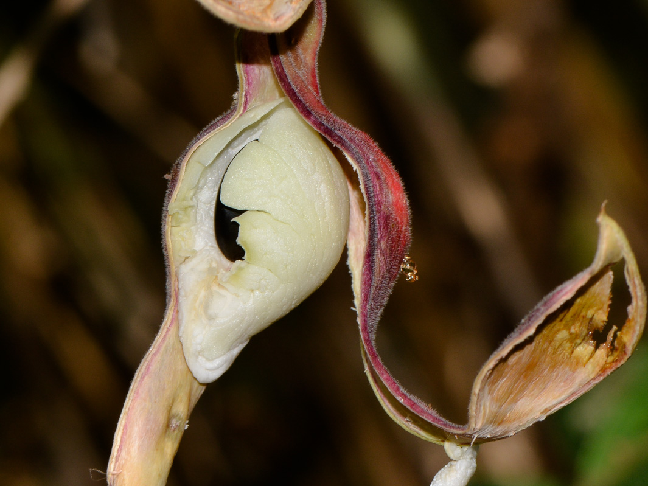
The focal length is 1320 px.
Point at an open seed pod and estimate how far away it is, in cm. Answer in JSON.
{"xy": [258, 275], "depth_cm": 10.0}
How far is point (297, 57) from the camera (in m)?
0.101
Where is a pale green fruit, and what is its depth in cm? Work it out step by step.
Position in the image: (267, 231)
Edges: (201, 381), (294, 108)
Apparent span = sqrt((294 - 201)^2 + (381 - 108)^2) = 288 px
Actual span: about 2.2 cm
Depth = focal length * actual span / apparent span = 1320 * 2.2 / 288 = 10.1 cm
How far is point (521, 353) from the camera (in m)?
0.093
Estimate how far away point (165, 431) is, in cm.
9.7
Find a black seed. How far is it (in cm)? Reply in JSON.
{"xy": [227, 229], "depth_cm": 10.3}
